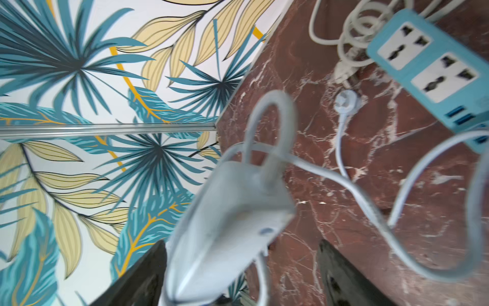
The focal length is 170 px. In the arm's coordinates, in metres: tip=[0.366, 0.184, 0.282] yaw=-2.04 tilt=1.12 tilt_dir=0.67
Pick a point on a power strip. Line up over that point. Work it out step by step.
Power strip: pixel (438, 70)
Spot straight below the gripper: (264, 240)
Offset right in the picture ≈ 0.016 m
Offset up in the picture ≈ 0.121 m
Picture right, in the arm's axes = (cos(yaw), sin(yaw)) = (cos(-2.04), sin(-2.04)) = (-0.452, -0.892)
Picture up, in the arm's axes = (-sin(yaw), cos(yaw)) = (0.892, -0.452)
Move = offset right × picture right + offset up × picture up = 0.016 × (-0.452, -0.892) + 0.121 × (0.892, -0.452) = (0.101, -0.069) m
Goal = tip + move = (0.366, 0.184) + (0.101, -0.069) = (0.467, 0.115) m
Length of the move = √(0.101² + (-0.069)²) = 0.122 m
Lined up before the move (within 0.02 m)? 0.122 ≥ 0.02, so no
